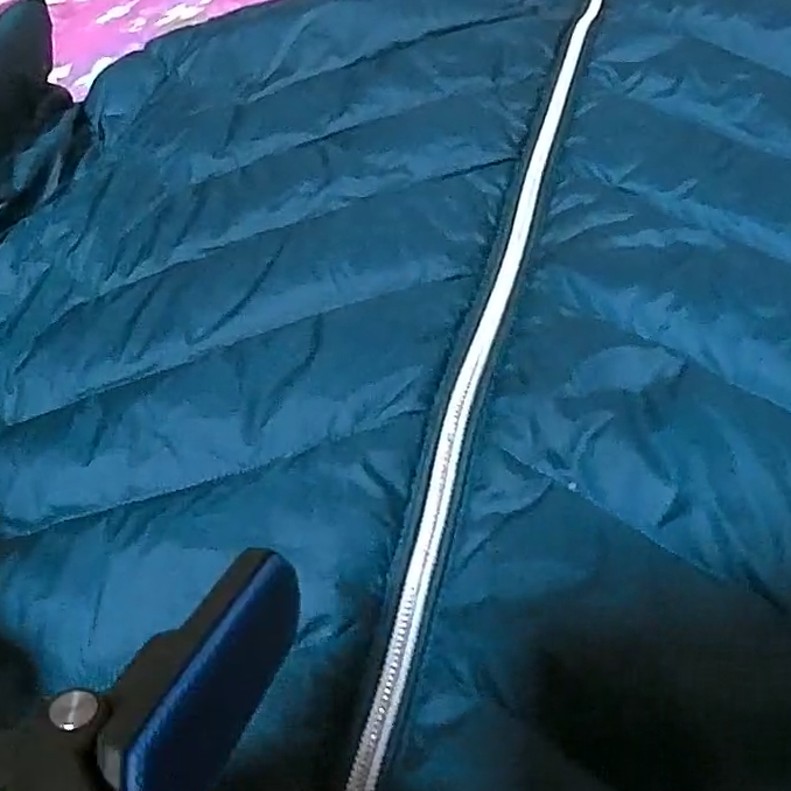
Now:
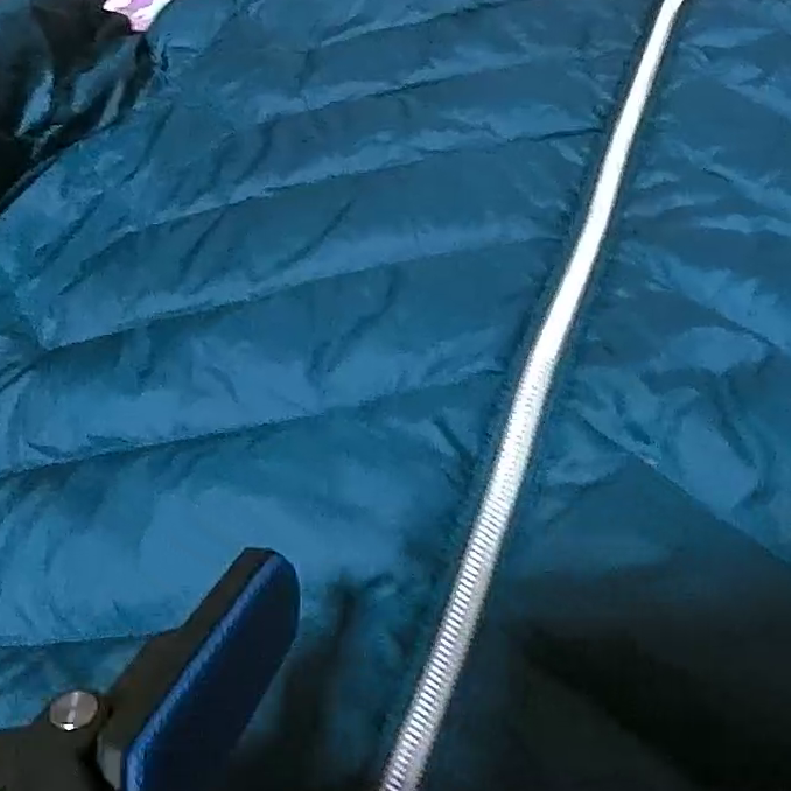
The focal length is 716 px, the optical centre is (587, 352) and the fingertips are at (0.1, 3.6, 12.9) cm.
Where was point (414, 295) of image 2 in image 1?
[339, 342]
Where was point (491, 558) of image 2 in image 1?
[423, 591]
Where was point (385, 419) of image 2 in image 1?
[317, 466]
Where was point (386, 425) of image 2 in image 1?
[318, 472]
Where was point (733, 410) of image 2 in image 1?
[648, 426]
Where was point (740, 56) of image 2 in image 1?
[650, 68]
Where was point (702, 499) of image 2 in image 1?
[623, 518]
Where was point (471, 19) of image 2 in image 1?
[387, 60]
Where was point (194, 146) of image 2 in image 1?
[132, 212]
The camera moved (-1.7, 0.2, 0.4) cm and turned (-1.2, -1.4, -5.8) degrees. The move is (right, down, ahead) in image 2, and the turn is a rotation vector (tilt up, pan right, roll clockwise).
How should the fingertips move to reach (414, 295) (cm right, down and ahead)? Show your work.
In image 1: (339, 342)
Lens distortion: too large to triangulate
Estimated depth ≈ 18.8 cm
Right of the camera = (x − centre x) × depth / focal length = (414 − 587) × 18.8 / 716 = -4.5 cm
Down from the camera = (y − centre y) × depth / focal length = (295 − 352) × 18.8 / 716 = -1.5 cm
From the fingertips = (right, down, depth) − fingertips = (-4.5, -1.5, 18.8) − (0.1, 3.6, 12.9) = (-4.6, -5.1, 5.9) cm
Between the fingers? no
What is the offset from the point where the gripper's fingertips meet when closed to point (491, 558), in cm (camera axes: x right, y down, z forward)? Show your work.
In image 1: (423, 591)
Lens distortion: too large to triangulate
Estimated depth ≈ 14.5 cm
Right of the camera = (x − centre x) × depth / focal length = (491 − 587) × 14.5 / 716 = -1.9 cm
Down from the camera = (y − centre y) × depth / focal length = (558 − 352) × 14.5 / 716 = 4.2 cm
From the fingertips = (right, down, depth) − fingertips = (-1.9, 4.2, 14.5) − (0.1, 3.6, 12.9) = (-2.0, 0.6, 1.6) cm
Between the fingers? maybe
